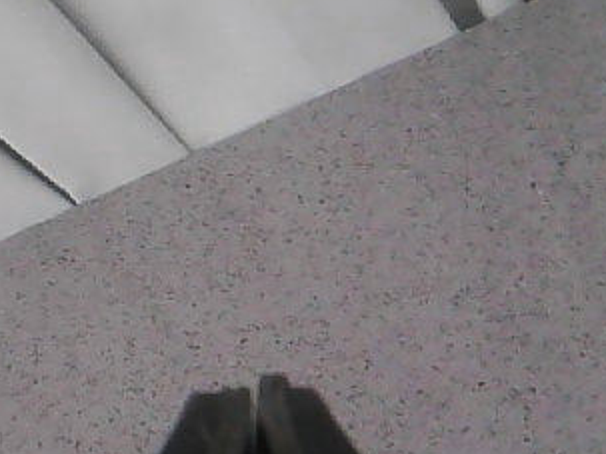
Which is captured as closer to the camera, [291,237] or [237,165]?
[291,237]

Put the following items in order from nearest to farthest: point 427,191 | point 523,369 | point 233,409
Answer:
point 233,409 < point 523,369 < point 427,191

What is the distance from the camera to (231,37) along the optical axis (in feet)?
1.963

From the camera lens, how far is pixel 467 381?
0.489 m

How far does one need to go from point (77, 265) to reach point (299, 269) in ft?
0.534

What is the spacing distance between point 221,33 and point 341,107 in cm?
9.1

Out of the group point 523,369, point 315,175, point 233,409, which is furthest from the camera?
point 315,175

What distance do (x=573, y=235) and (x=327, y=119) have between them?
18.2cm

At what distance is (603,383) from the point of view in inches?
18.21

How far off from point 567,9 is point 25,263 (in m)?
0.384

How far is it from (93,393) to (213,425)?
0.487 metres

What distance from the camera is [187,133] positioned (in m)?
0.653

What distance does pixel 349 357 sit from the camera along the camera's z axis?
522mm

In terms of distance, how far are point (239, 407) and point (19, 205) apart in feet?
1.884

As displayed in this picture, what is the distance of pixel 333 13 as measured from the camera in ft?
1.944

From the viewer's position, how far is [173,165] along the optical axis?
656mm

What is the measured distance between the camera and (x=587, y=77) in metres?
0.565

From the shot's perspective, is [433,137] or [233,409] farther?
[433,137]

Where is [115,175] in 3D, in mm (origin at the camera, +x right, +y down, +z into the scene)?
(-127, -35, 654)

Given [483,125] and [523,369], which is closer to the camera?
[523,369]

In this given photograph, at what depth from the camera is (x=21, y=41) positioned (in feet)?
1.785

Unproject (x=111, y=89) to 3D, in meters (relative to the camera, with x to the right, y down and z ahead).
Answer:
(-0.117, -0.084, 0.593)

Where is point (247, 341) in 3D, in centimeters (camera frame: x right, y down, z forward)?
(-3.2, 6.5, 55.4)
